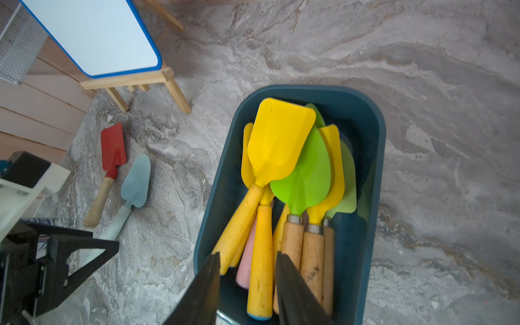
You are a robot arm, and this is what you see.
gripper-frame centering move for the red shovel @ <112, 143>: Left: 11.7 inches, then down: 2.3 inches.
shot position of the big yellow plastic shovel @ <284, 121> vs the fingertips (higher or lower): Higher.
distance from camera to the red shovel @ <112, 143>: 15.4 inches.
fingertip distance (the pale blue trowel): 12.7 inches.
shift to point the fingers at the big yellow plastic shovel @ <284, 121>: Right: 1.6 inches, then up: 1.2 inches.
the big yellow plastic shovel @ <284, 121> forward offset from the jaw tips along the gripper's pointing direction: 5.9 inches.
